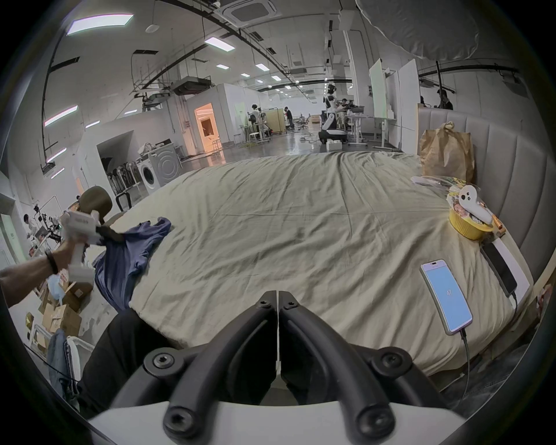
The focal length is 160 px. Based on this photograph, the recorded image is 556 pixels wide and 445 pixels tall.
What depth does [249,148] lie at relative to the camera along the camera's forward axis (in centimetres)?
513.8

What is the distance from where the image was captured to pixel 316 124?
6263 millimetres

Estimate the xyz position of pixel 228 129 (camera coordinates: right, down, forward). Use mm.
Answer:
(-2187, -4092, 6242)

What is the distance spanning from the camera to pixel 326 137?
3581mm

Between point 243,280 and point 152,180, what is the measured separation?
9.744 ft

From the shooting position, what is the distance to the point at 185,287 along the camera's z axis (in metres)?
0.293

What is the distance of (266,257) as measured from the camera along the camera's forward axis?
335mm

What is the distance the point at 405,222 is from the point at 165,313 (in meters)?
0.591

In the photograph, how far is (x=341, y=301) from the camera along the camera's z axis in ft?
0.754

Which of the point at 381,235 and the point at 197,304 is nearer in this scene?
the point at 197,304

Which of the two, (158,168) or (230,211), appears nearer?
(230,211)

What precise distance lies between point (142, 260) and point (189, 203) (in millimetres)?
350

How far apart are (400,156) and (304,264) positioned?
1.013 metres

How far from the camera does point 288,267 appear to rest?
0.306 m

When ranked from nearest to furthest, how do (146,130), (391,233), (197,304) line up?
(197,304)
(391,233)
(146,130)

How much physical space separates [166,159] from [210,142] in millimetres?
5358

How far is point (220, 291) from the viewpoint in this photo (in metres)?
0.281

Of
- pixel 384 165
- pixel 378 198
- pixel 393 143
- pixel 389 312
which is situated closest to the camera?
pixel 389 312

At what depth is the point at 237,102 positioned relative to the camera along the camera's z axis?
605.6 centimetres

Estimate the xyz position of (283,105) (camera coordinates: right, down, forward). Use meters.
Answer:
(0.257, -5.347, 6.249)

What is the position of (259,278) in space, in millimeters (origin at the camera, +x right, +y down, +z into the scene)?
(-34, 105, 294)

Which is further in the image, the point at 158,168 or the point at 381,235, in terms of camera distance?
the point at 158,168

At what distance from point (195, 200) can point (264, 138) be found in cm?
600.8
